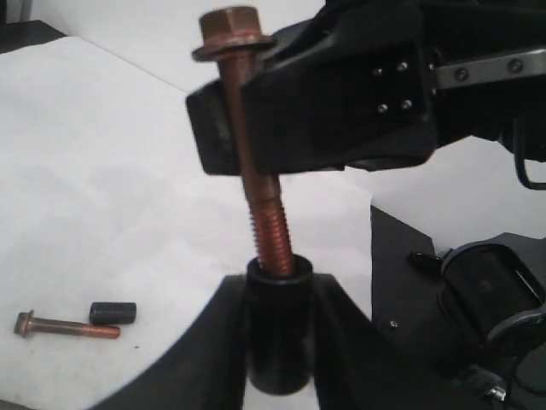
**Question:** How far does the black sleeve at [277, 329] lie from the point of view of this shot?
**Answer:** 10.0 centimeters

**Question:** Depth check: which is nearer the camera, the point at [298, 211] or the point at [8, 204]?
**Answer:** the point at [8, 204]

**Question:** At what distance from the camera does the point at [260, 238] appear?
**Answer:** 10.4 centimeters

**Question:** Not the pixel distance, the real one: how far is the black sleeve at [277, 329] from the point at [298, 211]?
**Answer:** 47.0 centimeters

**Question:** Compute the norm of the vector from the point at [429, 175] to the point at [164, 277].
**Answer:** 43.6 centimeters

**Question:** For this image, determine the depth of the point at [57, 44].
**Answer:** 64.7 centimeters

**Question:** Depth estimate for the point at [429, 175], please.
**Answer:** 65.0 centimeters

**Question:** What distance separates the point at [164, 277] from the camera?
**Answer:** 40.3 centimeters

